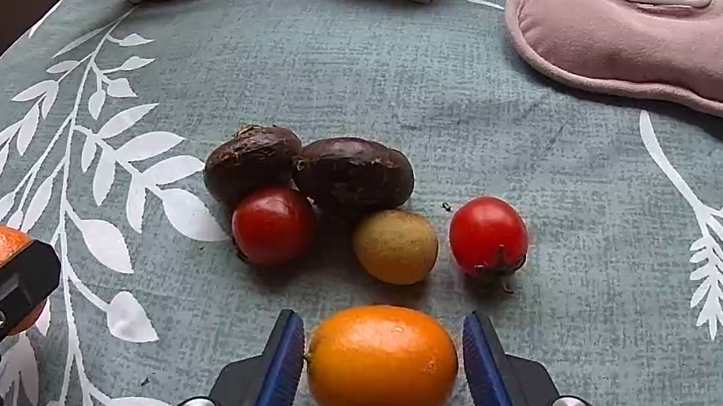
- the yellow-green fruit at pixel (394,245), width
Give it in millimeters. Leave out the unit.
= 28
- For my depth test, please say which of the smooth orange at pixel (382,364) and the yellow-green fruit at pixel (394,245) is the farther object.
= yellow-green fruit
